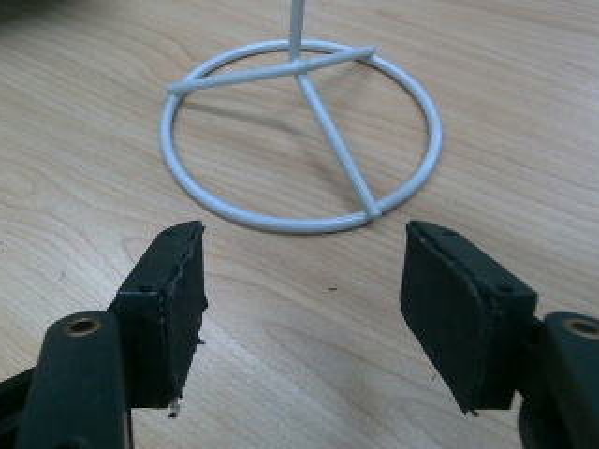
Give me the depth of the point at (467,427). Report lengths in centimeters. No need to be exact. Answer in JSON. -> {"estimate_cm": 13}
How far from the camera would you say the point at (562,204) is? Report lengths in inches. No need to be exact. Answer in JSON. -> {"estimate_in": 7}
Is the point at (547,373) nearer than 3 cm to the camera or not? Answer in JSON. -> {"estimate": false}
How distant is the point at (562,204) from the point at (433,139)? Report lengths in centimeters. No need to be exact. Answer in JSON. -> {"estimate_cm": 6}
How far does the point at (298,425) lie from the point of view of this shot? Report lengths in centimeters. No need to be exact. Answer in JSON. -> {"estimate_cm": 13}
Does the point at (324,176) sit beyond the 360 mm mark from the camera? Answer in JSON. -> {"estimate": false}
